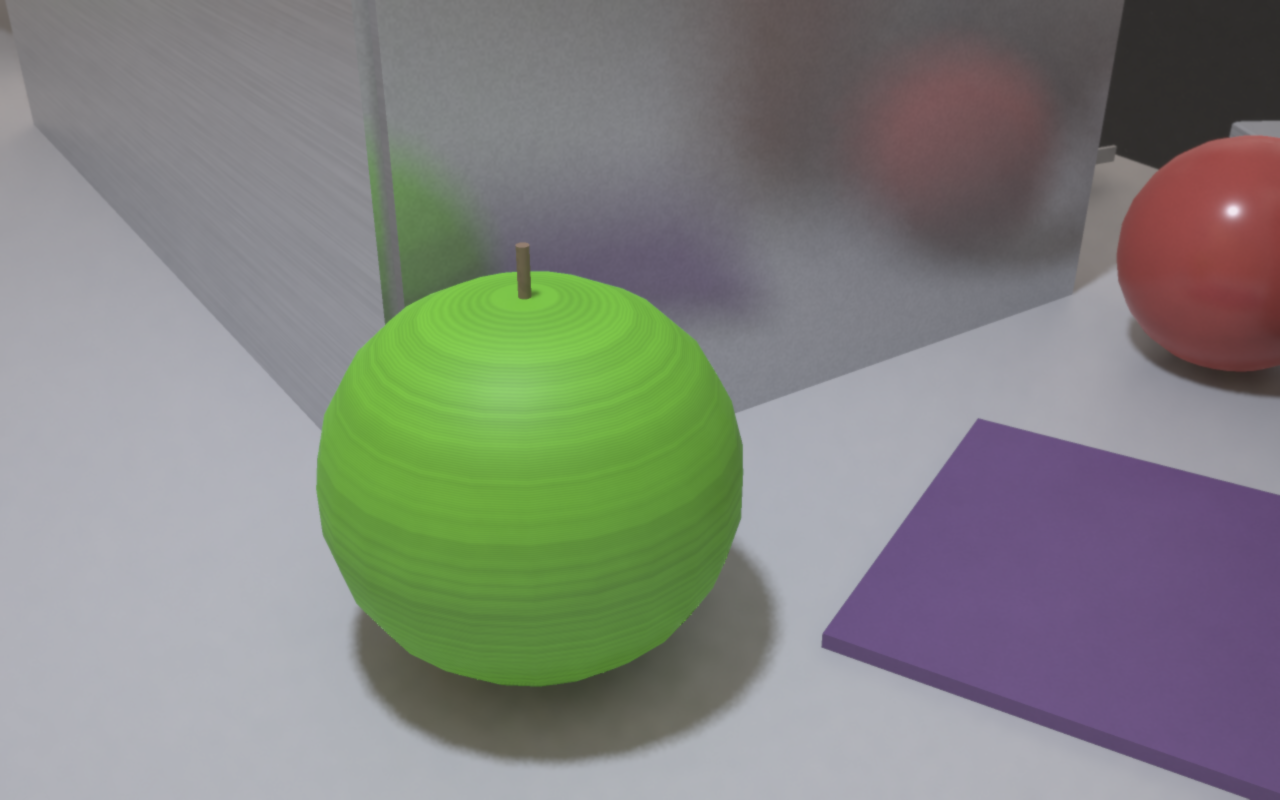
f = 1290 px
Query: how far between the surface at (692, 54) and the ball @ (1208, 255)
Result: around 152 mm
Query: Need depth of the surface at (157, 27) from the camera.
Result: around 374 mm
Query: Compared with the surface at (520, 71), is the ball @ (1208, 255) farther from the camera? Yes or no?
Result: yes
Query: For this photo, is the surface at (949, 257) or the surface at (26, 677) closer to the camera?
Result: the surface at (26, 677)
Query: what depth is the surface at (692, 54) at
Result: around 300 mm
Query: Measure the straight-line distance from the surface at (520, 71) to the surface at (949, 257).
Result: around 161 mm
